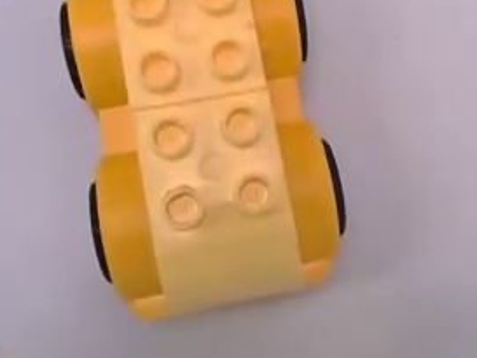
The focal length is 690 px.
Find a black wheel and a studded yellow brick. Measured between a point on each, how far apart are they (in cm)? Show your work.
Black wheel: pixel (65, 21), depth: about 16.8 cm
Studded yellow brick: pixel (215, 194), depth: about 15.2 cm
Gap in the image plane: about 5.7 cm
Depth gap = 16.8 - 15.2 = 1.6 cm
Straight-line distance = sqrt(gap in the image plane^2 + depth gap^2) = sqrt(5.7^2 + 1.6^2) = 5.9 cm
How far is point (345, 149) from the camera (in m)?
0.199
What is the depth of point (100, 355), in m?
0.180
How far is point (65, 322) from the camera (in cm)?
18.1
